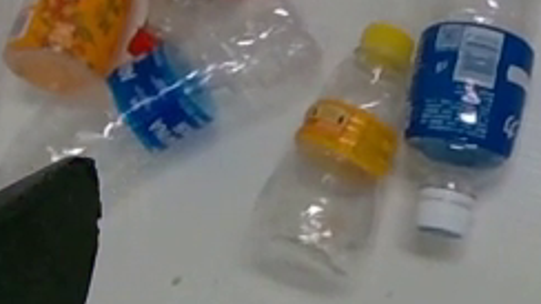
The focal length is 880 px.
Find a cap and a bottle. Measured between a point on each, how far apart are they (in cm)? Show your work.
Cap: pixel (446, 211), depth ≈ 46.8 cm
Bottle: pixel (475, 49), depth ≈ 47.9 cm
Gap in the image plane ≈ 8.8 cm
Depth gap = 47.9 - 46.8 = 1.1 cm
Total distance = sqrt(gap in the image plane^2 + depth gap^2) = sqrt(8.8^2 + 1.1^2) = 8.9 cm
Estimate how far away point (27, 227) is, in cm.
11.9
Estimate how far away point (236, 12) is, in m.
0.56
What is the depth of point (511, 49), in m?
0.48
